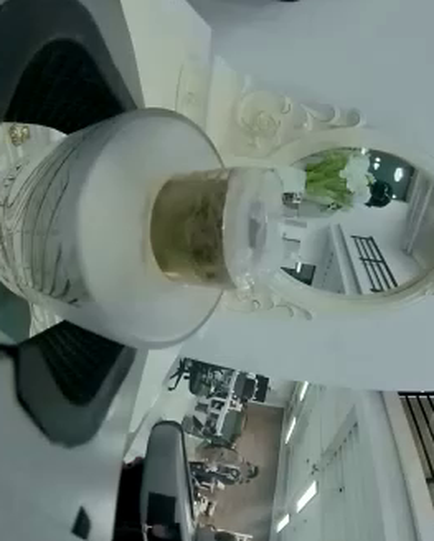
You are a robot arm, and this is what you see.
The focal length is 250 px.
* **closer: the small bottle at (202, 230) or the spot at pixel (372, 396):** small bottle at (202, 230)
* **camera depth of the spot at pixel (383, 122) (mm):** 492
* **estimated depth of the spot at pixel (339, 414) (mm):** 3323
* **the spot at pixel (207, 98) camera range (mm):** 428
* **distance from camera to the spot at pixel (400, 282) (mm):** 669
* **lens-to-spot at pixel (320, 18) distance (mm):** 413
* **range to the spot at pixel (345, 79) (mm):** 474
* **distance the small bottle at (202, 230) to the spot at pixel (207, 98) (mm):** 491
